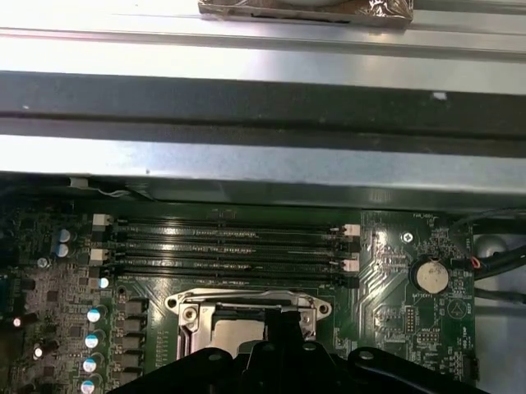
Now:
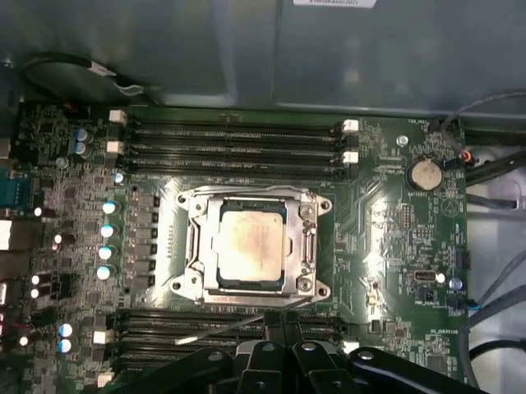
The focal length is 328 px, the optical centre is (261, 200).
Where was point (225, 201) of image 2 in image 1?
[218, 307]
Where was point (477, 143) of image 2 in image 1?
[486, 231]
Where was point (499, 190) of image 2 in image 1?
[508, 281]
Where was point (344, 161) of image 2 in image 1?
[345, 268]
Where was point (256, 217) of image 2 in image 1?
[251, 326]
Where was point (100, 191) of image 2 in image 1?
[85, 293]
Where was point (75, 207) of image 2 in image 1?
[58, 310]
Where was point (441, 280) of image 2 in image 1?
out of view
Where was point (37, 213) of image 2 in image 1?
[17, 323]
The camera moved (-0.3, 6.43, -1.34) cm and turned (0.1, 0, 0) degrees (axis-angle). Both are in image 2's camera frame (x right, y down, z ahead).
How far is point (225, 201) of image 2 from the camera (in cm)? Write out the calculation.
Same point in image 1: (218, 307)
Lens distortion: small
Without the rotation = (218, 307) rotated by (-0.1, 0, 0) degrees = (218, 308)
Disparity in y = 308 - 201 = 107 px
Pixels from centre = 308 - 200 = 108 px
Depth = (focal length × move down - pixels from centre × move ahead) / disparity = (328 × 6.43 - 108 × (-1.34)) / 107 = (2109.04 - (-144.72)) / 107 = 2253.76 / 107 = 21.1 cm
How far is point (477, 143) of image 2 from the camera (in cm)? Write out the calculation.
Same point in image 1: (486, 231)
Lens distortion: small
Without the rotation = (486, 231) rotated by (-0.1, 0, 0) degrees = (486, 232)
Disparity in y = 232 - 143 = 89 px
Pixels from centre = 232 - 200 = 32 px
Depth = (focal length × move down - pixels from centre × move ahead) / disparity = (328 × 6.43 - 32 × (-1.34)) / 89 = (2109.04 - (-42.88)) / 89 = 2151.92 / 89 = 24.2 cm
